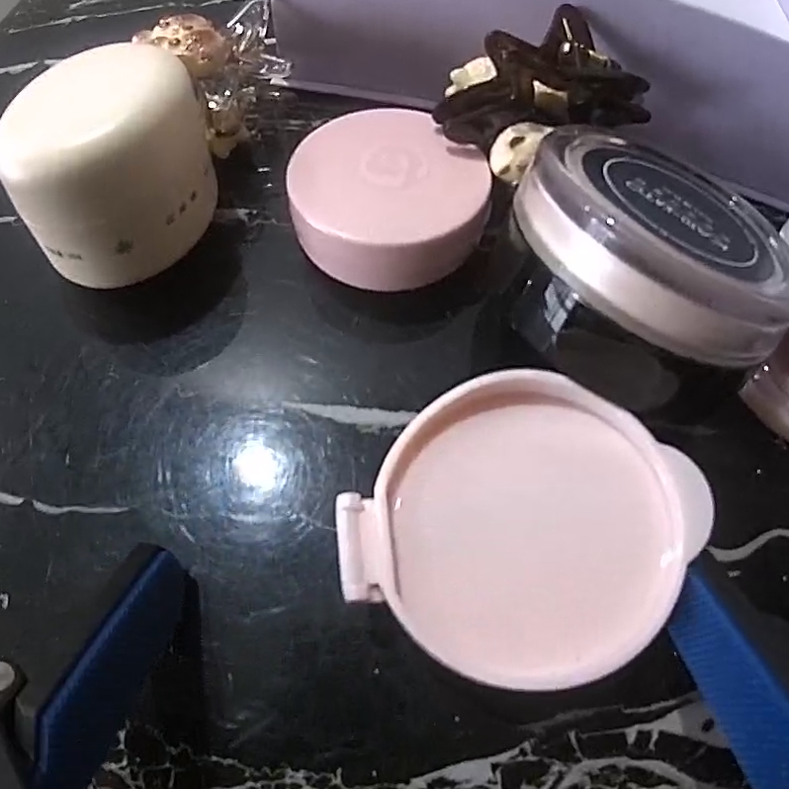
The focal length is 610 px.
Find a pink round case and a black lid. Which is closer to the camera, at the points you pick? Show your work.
Pink round case: at (393, 198), depth: about 13.6 cm
Black lid: at (653, 231), depth: about 10.3 cm
Comparison: 10.3 < 13.6
Closer: black lid
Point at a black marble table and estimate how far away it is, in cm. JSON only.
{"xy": [47, 430], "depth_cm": 12.7}
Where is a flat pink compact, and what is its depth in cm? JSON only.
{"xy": [534, 529], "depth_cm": 10.4}
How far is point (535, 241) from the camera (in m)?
0.108
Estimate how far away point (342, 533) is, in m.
0.102
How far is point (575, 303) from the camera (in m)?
0.108
